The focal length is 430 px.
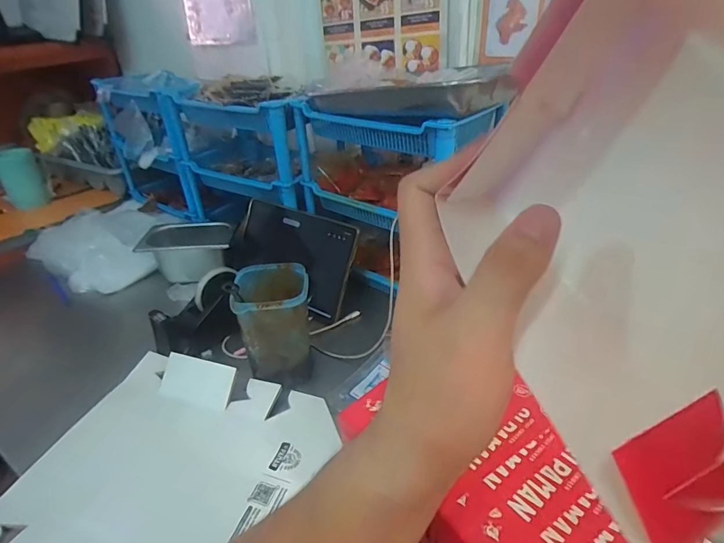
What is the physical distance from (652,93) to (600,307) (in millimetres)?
100

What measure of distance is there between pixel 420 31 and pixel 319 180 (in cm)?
30.6

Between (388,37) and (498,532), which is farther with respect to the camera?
(388,37)

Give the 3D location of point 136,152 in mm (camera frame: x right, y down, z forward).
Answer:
(-513, -270, 971)

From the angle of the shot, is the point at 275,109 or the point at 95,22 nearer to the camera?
the point at 275,109

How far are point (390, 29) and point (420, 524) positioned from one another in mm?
785

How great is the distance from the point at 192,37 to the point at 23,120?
77.3 cm

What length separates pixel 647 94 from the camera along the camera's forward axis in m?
0.194

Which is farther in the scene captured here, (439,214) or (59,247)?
(59,247)

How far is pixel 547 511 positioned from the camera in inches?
13.01

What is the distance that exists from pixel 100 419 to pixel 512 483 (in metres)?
0.495

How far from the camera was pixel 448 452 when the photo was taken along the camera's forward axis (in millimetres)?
181

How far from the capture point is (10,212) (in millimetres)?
1171

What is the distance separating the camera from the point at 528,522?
32.5cm

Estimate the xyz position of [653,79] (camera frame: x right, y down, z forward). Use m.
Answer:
(0.130, -0.086, 0.191)

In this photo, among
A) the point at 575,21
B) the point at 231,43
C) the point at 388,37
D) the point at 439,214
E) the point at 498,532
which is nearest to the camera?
the point at 575,21

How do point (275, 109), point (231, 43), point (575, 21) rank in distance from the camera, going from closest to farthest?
point (575, 21), point (275, 109), point (231, 43)

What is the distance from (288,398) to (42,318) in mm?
630

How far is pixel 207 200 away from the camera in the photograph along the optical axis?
954 mm

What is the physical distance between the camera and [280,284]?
2.022ft

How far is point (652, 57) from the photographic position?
0.188m

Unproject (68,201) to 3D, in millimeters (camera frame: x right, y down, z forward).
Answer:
(-897, -215, 1306)

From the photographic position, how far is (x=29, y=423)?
3.605 feet
